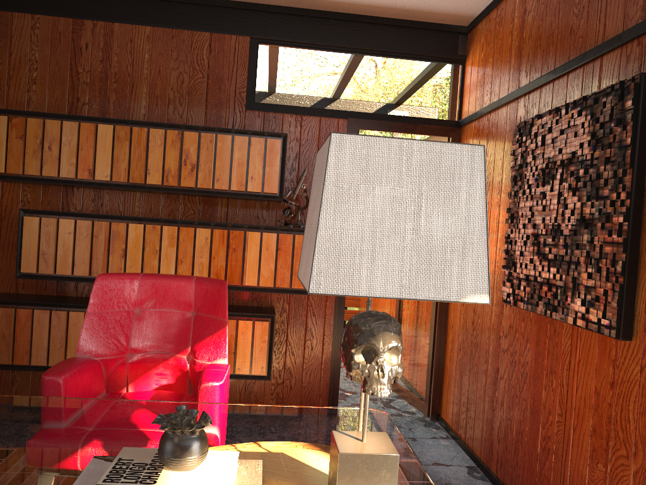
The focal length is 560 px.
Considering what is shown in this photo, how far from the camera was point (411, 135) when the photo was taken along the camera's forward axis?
11.8 m

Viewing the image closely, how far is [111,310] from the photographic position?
2.34m

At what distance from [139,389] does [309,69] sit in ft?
7.19

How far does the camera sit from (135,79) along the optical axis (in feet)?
11.3

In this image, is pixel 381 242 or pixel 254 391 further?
pixel 254 391

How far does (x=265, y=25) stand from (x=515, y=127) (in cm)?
168

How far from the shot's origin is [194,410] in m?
1.17

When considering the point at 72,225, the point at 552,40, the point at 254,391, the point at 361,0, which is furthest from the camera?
the point at 254,391

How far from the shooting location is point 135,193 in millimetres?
3454

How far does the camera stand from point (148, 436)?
1.45m

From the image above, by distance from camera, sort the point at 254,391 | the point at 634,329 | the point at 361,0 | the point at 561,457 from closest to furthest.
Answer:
the point at 634,329
the point at 561,457
the point at 361,0
the point at 254,391

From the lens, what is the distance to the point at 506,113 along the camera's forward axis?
2.96 m

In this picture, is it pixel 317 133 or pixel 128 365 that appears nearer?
pixel 128 365

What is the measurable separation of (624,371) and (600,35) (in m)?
1.25

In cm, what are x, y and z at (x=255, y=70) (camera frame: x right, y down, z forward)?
(-43, -108, 352)

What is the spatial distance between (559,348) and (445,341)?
1.42m

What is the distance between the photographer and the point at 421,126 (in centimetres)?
362

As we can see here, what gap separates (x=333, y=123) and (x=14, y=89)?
1942 millimetres

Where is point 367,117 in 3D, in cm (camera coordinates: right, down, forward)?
(29, -80, 360)

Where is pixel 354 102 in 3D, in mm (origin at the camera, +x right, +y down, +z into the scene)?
(205, -900, 3603)

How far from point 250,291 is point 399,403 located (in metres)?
1.51

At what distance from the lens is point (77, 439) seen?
55.0 inches

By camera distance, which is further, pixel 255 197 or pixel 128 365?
pixel 255 197
